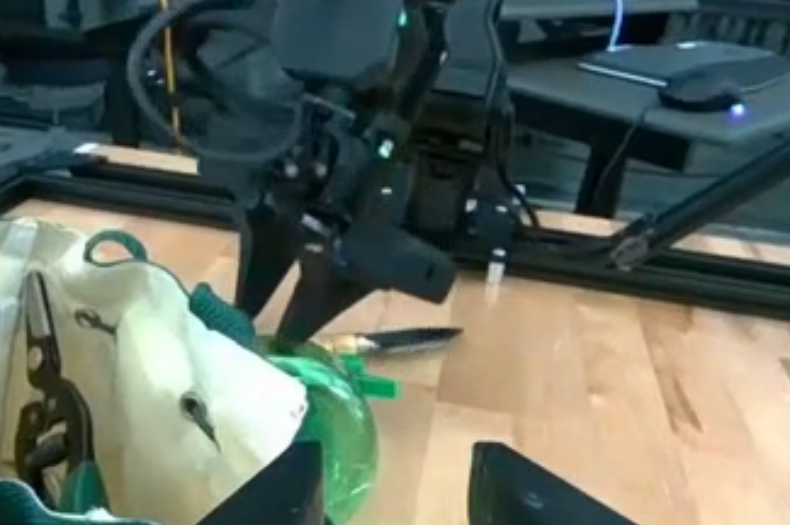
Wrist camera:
- find the forward offset of the black-handled pruning shears at 42,380 from the fingertips along the approach axis
(in millimeters) Leave out the unit.
= 179
- Would you need to slide right to line up with the black-handled pruning shears at 42,380? Reply YES or NO.
= NO
